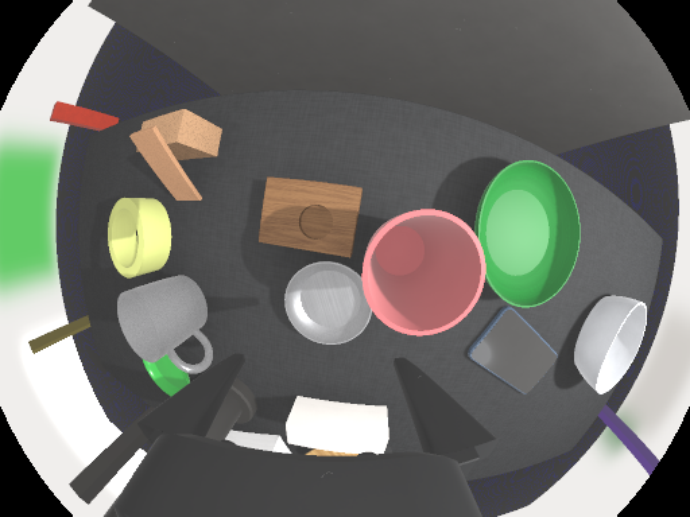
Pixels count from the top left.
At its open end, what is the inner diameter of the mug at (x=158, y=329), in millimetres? About 79 mm.
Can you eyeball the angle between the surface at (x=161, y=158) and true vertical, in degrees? About 36°.
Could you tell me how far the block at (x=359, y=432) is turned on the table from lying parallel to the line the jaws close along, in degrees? About 4°.
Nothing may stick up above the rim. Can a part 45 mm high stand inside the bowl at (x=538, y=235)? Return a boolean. False
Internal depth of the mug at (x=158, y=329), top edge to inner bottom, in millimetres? About 88 mm.
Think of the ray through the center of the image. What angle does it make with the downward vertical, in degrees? About 11°.
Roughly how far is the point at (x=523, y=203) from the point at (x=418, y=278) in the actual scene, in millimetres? About 144 mm.
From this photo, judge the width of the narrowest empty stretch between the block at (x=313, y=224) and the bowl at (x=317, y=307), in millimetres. About 7 mm.
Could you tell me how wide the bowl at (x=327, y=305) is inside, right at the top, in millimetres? About 81 mm.
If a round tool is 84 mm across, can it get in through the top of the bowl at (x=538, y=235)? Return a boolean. True
